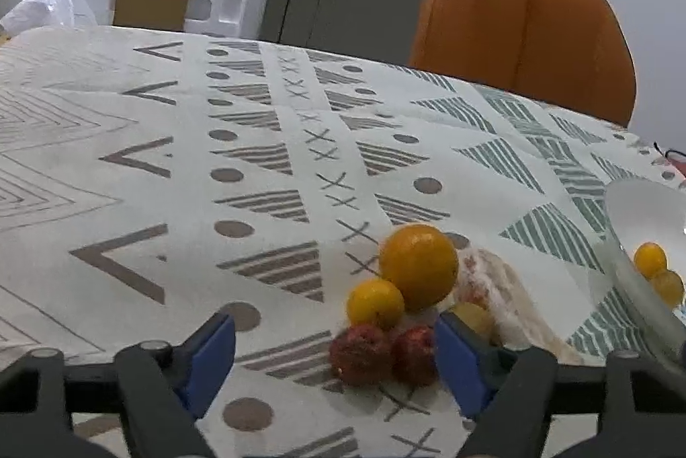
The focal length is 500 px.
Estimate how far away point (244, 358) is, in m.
0.189
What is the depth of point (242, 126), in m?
0.325
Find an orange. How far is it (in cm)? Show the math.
Location: (418, 260)
Opposite edges: (395, 230), (444, 297)
Size in pixels = √((444 − 395)² + (297 − 230)²) = 83 px
Real size ≈ 3.8 cm
Depth = focal length × real size / size in pixels = 500 × 3.8 / 83 = 22.9 cm
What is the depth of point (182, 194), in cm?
25.0
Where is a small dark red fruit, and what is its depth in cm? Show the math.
Location: (359, 354)
Opposite edges: (329, 357), (391, 353)
Size in pixels = √((391 − 329)² + (357 − 353)²) = 62 px
Real size ≈ 2.4 cm
Depth = focal length × real size / size in pixels = 500 × 2.4 / 62 = 19.4 cm
